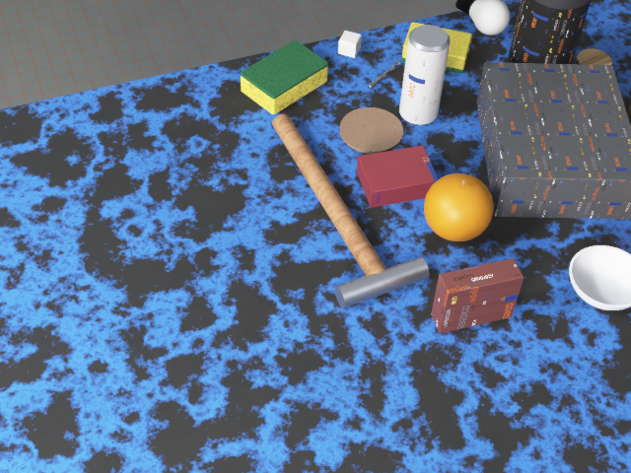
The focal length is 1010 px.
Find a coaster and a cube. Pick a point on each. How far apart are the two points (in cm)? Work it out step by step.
Coaster: pixel (371, 130), depth ≈ 135.1 cm
Cube: pixel (349, 43), depth ≈ 143.5 cm
Difference across the image ≈ 13.5 cm
Depth difference = 143.5 - 135.1 = 8.4 cm
Distance = √(difference across the image² + depth difference²) = √(13.5² + 8.4²) = 15.9 cm
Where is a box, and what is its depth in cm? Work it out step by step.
Position in the image: (395, 175)
Edge pixels: (361, 182), (434, 170)
Size in the image = √((434 - 361)² + (182 - 170)²) = 74 px
Real size ≈ 9.3 cm
Depth = focal length · real size / size in the image = 1010 · 9.3 / 74 = 126.9 cm
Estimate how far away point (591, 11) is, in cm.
154.2
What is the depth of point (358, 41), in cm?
144.2
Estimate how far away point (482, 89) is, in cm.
135.6
